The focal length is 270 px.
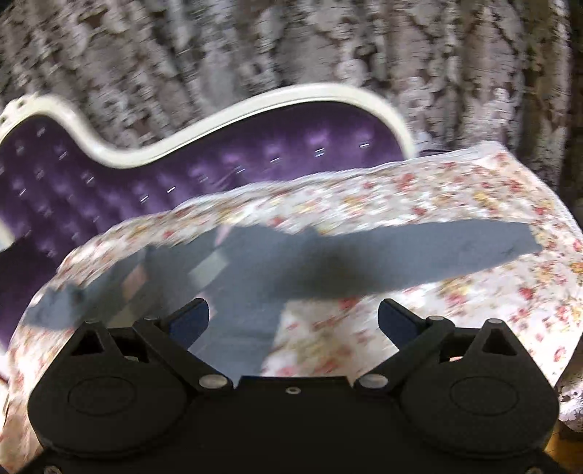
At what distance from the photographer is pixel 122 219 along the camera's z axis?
0.655m

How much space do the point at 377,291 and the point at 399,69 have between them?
0.468 meters

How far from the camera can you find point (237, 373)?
0.250 m

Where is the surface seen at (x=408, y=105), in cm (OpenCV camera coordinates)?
(25.3, -30.6, 52.1)

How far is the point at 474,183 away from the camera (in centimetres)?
40.4

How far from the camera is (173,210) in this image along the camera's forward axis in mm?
600

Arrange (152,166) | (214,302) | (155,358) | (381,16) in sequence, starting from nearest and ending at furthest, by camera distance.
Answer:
(155,358) → (214,302) → (381,16) → (152,166)

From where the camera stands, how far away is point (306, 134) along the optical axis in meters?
0.538

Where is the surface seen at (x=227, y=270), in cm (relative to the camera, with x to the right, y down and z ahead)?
(-9.9, 4.3, 38.5)

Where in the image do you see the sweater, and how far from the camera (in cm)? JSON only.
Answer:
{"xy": [255, 266], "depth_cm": 37.9}

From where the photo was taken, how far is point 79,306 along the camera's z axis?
39.1 cm

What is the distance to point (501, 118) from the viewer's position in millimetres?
438

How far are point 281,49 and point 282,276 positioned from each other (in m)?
0.467

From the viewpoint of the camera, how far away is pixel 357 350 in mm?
255

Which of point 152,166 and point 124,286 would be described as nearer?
point 124,286

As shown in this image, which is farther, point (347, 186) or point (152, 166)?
point (152, 166)

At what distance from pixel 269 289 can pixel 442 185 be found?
1.125ft

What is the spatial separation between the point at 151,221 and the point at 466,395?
66.4 centimetres
